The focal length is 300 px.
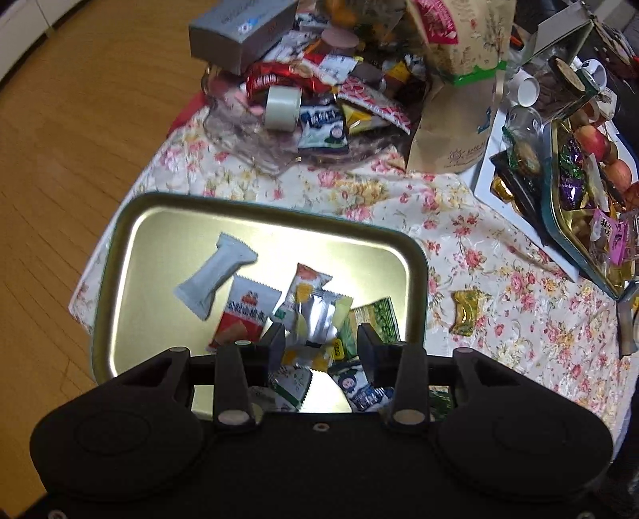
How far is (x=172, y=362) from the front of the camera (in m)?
0.080

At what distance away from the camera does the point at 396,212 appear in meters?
0.293

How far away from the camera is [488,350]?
291 mm

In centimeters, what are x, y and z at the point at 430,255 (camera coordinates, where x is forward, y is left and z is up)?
(30.1, -11.3, 0.4)

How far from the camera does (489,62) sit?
0.701 ft

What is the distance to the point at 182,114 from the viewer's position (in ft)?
0.938

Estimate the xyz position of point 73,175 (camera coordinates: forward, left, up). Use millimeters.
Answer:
(554, 658, 223)

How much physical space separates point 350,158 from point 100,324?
289 mm

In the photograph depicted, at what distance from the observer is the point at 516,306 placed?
1.000ft

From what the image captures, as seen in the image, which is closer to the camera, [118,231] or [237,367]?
[237,367]

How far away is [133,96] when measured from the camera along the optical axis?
61.6 cm

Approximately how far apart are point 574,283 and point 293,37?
51.7cm

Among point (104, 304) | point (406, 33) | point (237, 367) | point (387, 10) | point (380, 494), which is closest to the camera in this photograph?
point (380, 494)

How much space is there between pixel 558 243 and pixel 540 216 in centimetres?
4.4

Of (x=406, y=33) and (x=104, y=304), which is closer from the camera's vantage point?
(x=104, y=304)

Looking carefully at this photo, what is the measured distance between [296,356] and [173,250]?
0.494 feet

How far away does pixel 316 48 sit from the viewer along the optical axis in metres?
0.308

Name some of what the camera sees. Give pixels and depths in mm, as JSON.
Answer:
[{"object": "shallow gold metal tin", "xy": [120, 256], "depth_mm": 240}, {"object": "silver foil sachet", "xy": [317, 319], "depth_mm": 244}]
